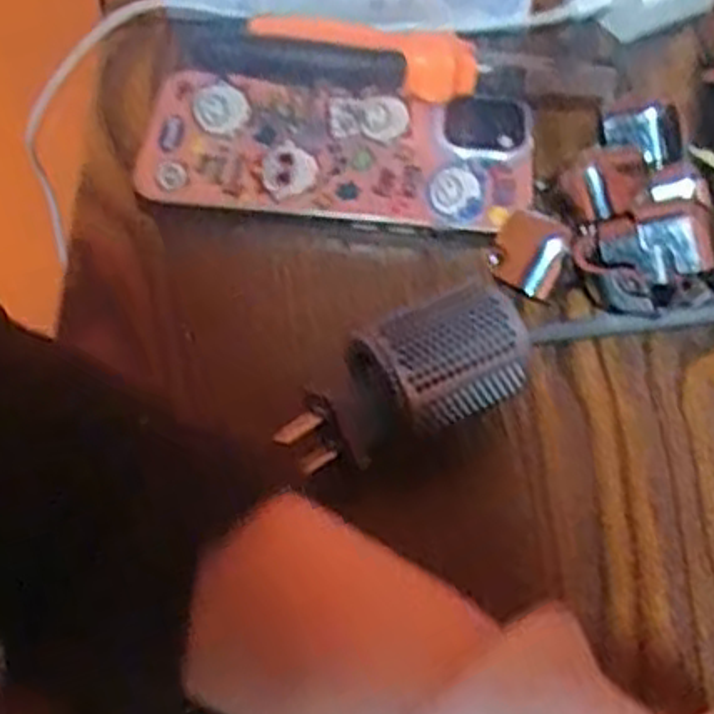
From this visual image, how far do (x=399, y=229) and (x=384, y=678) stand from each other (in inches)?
6.90

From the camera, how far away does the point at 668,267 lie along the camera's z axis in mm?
327

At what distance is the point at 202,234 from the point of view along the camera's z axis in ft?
1.163

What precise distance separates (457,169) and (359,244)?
46 millimetres

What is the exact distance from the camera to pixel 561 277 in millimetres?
337

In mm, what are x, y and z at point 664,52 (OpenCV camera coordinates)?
(124, -123, 407)

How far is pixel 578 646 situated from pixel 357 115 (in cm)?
22.7

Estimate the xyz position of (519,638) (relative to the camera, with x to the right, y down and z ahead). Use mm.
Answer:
(32, 56, 199)

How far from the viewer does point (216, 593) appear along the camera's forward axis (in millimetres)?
218

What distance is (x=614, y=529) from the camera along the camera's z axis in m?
0.295

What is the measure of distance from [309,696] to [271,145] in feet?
0.692

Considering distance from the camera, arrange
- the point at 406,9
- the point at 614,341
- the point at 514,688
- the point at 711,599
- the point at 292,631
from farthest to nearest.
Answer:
the point at 406,9
the point at 614,341
the point at 711,599
the point at 292,631
the point at 514,688

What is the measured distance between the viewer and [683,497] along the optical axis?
11.91 inches

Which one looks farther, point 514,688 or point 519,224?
point 519,224

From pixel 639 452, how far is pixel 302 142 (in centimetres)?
16.3

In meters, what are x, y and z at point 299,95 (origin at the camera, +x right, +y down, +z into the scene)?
(-0.022, -0.099, 0.374)

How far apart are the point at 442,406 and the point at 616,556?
0.216ft

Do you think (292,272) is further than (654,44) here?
No

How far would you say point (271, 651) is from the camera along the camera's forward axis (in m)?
0.220

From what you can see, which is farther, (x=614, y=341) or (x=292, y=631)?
(x=614, y=341)

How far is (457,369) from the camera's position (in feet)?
0.939

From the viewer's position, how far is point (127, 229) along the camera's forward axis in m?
0.353

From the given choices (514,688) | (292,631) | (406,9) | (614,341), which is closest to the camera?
(514,688)
